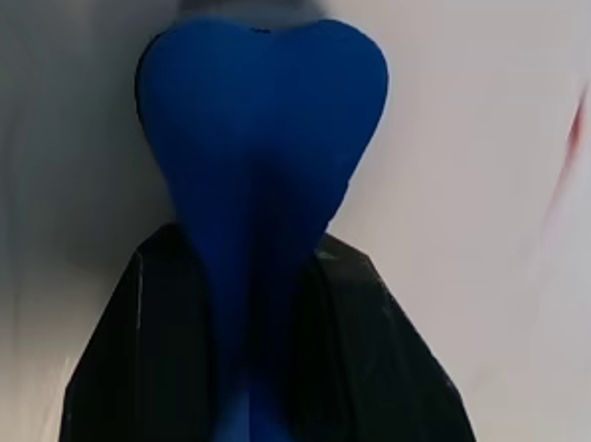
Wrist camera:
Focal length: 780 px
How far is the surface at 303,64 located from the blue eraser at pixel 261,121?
Approx. 0.9 centimetres

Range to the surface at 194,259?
Approx. 10.1 centimetres

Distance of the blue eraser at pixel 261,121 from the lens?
Approx. 10.1 centimetres

